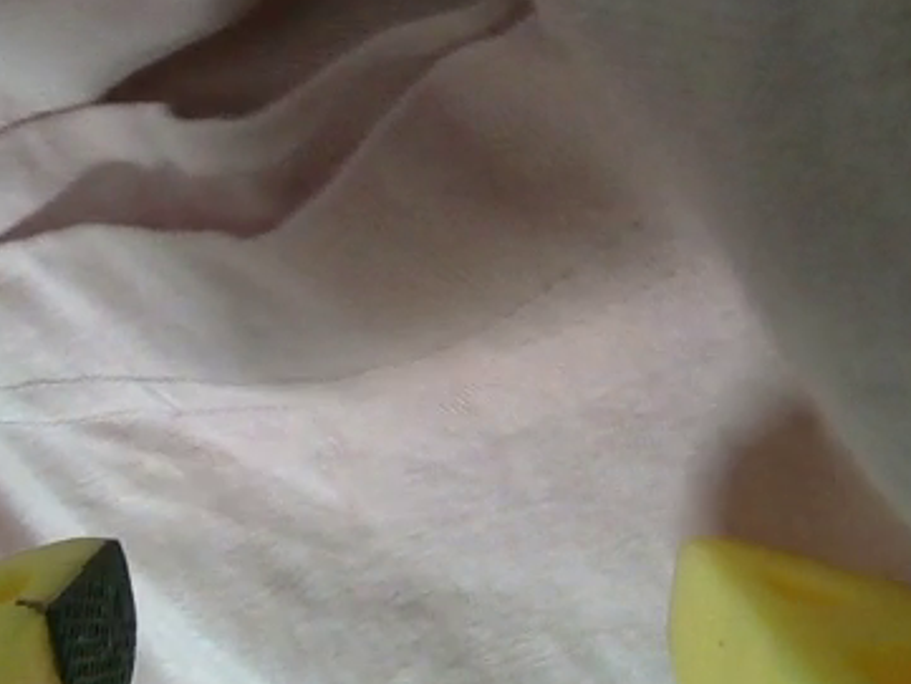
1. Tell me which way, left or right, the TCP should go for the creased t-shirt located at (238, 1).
Left.
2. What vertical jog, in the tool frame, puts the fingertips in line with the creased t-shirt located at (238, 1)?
5.0 cm up.
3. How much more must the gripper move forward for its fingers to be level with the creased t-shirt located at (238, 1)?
About 2.4 cm.
